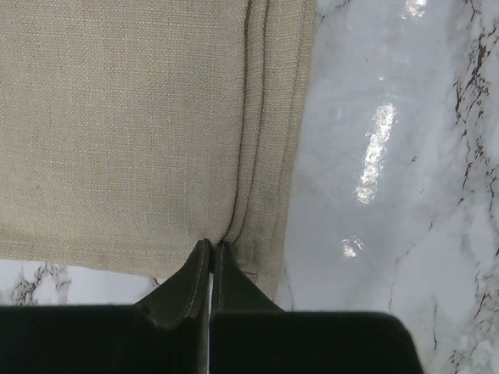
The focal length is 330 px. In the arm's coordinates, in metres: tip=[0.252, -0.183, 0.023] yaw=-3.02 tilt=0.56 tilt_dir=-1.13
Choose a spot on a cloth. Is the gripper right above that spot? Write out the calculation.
Cloth: at (128, 129)
Going straight down, the gripper lands at: (218, 244)
Gap right in the image ≈ -0.037 m
Gap up in the image ≈ 0.053 m
Image right, in the arm's axes = (cos(yaw), sin(yaw)) = (cos(-3.02), sin(-3.02)) = (-0.993, -0.121)
Image up, in the arm's axes = (-sin(yaw), cos(yaw)) = (0.121, -0.993)
Move = gap right × image right + gap up × image up = -0.037 × (-0.993, -0.121) + 0.053 × (0.121, -0.993) = (0.043, -0.048) m
Target = tip + move = (0.252, -0.183) + (0.043, -0.048) = (0.295, -0.231) m
Distance to move = √(0.043² + (-0.048)²) = 0.064 m
Lined up (within 0.02 m)? 0.064 ≥ 0.02, so no
